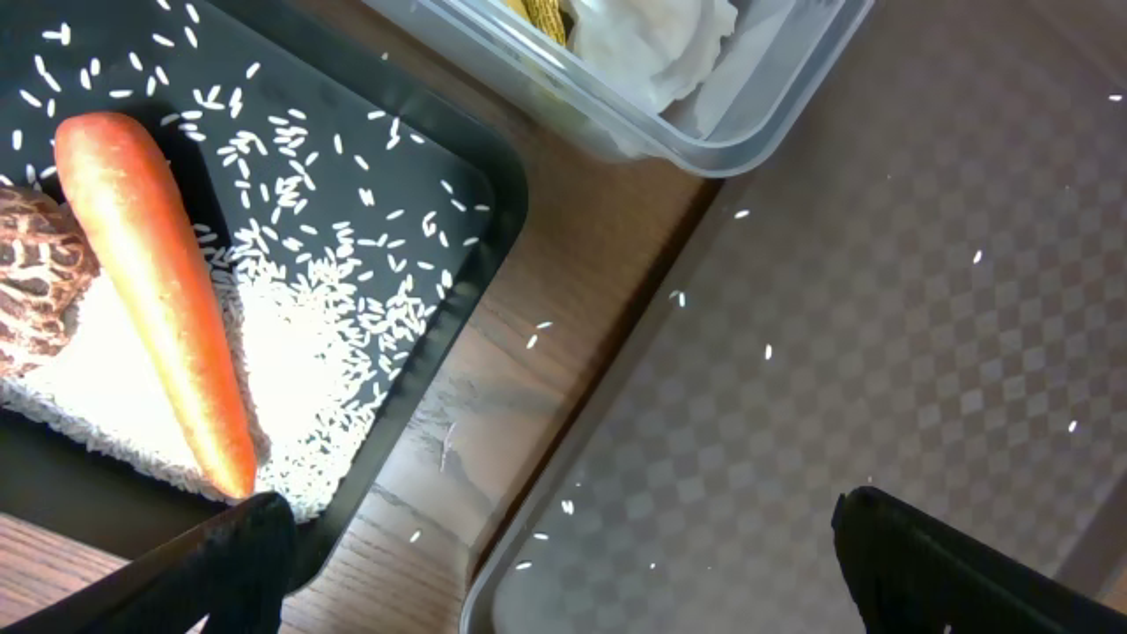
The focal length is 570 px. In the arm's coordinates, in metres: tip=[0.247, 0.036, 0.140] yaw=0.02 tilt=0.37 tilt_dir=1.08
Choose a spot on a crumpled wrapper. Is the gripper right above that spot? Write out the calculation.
Crumpled wrapper: pixel (652, 43)
Going straight down, the gripper lands at: (499, 350)
Offset right in the picture ≈ 0.057 m
Offset up in the picture ≈ 0.122 m
Picture right, in the arm's axes = (cos(yaw), sin(yaw)) = (cos(0.02), sin(0.02)) = (1.000, 0.020)
Picture up, in the arm's axes = (-sin(yaw), cos(yaw)) = (-0.020, 1.000)
Move = offset right × picture right + offset up × picture up = 0.057 × (1.000, 0.020) + 0.122 × (-0.020, 1.000) = (0.055, 0.123) m
New position = tip + move = (0.247, 0.036) + (0.055, 0.123) = (0.302, 0.159) m
Length of the move = √(0.055² + 0.123²) = 0.135 m
Lined up (within 0.02 m)? 0.135 ≥ 0.02, so no
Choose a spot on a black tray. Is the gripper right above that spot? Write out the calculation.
Black tray: pixel (476, 194)
Going straight down, the gripper lands at: (499, 350)
Offset right in the picture ≈ -0.010 m
Offset up in the picture ≈ 0.063 m
Picture right, in the arm's axes = (cos(yaw), sin(yaw)) = (cos(0.02), sin(0.02)) = (1.000, 0.020)
Picture up, in the arm's axes = (-sin(yaw), cos(yaw)) = (-0.020, 1.000)
Move = offset right × picture right + offset up × picture up = -0.010 × (1.000, 0.020) + 0.063 × (-0.020, 1.000) = (-0.011, 0.063) m
New position = tip + move = (0.247, 0.036) + (-0.011, 0.063) = (0.236, 0.099) m
Length of the move = √((-0.011)² + 0.063²) = 0.064 m
Lined up (within 0.02 m)? 0.064 ≥ 0.02, so no
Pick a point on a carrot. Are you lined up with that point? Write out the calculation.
Carrot: pixel (159, 280)
Going straight down, the gripper lands at: (499, 350)
Offset right in the picture ≈ -0.116 m
Offset up in the picture ≈ 0.030 m
Picture right, in the arm's axes = (cos(yaw), sin(yaw)) = (cos(0.02), sin(0.02)) = (1.000, 0.020)
Picture up, in the arm's axes = (-sin(yaw), cos(yaw)) = (-0.020, 1.000)
Move = offset right × picture right + offset up × picture up = -0.116 × (1.000, 0.020) + 0.030 × (-0.020, 1.000) = (-0.117, 0.028) m
New position = tip + move = (0.247, 0.036) + (-0.117, 0.028) = (0.130, 0.064) m
Length of the move = √((-0.117)² + 0.028²) = 0.120 m
Lined up (within 0.02 m)? 0.120 ≥ 0.02, so no
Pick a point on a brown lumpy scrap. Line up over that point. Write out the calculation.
Brown lumpy scrap: pixel (32, 265)
Going straight down, the gripper lands at: (499, 350)
Offset right in the picture ≈ -0.153 m
Offset up in the picture ≈ 0.036 m
Picture right, in the arm's axes = (cos(yaw), sin(yaw)) = (cos(0.02), sin(0.02)) = (1.000, 0.020)
Picture up, in the arm's axes = (-sin(yaw), cos(yaw)) = (-0.020, 1.000)
Move = offset right × picture right + offset up × picture up = -0.153 × (1.000, 0.020) + 0.036 × (-0.020, 1.000) = (-0.154, 0.033) m
New position = tip + move = (0.247, 0.036) + (-0.154, 0.033) = (0.093, 0.069) m
Length of the move = √((-0.154)² + 0.033²) = 0.157 m
Lined up to begin with (within 0.02 m)? 0.157 ≥ 0.02, so no
